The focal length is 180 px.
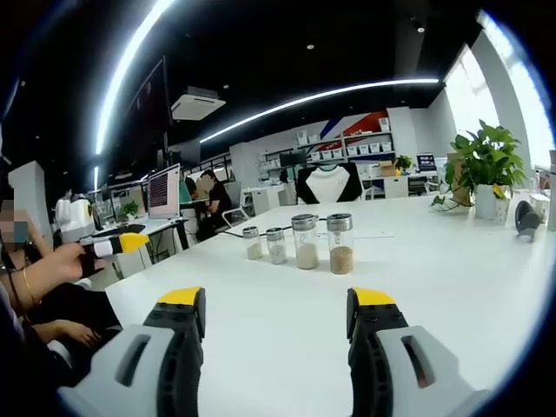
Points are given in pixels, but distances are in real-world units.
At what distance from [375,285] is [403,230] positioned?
31.0cm

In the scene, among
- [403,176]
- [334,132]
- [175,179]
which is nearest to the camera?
[175,179]

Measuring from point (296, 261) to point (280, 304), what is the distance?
14.5 cm

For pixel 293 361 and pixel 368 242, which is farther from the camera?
pixel 368 242

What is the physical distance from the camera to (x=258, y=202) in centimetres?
371.8

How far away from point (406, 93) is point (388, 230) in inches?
205.17

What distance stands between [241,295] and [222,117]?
4.634 meters

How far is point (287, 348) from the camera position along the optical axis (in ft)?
0.636

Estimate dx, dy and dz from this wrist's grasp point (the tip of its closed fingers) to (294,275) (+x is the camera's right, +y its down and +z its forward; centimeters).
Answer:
(3.3, 9.7, 26.3)

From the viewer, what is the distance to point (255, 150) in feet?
19.275

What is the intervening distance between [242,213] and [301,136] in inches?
151.50

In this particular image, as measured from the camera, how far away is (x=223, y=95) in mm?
2992

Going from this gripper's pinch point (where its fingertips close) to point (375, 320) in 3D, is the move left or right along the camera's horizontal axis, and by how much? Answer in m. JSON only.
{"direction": "right", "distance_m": 0.037}

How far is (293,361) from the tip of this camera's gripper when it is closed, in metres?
0.145

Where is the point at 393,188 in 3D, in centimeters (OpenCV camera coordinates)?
(175.7, -29.6, 229.4)

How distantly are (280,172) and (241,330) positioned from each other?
577.1 centimetres

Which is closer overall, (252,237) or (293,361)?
(293,361)

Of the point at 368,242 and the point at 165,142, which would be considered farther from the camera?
the point at 165,142

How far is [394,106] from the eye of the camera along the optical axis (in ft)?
12.027

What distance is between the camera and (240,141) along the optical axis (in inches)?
232.18

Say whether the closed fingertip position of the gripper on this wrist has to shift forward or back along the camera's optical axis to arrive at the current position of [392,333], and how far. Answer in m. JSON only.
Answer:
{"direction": "back", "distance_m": 0.075}

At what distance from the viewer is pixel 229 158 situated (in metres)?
5.812

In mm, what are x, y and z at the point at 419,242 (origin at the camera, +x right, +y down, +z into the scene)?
(394, 95, 382)

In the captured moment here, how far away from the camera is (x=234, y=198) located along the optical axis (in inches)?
91.04

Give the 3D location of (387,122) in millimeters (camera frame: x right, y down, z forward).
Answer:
(2973, -2265, 3828)

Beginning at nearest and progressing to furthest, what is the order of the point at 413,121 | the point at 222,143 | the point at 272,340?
the point at 272,340 < the point at 413,121 < the point at 222,143

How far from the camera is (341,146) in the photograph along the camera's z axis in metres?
4.688
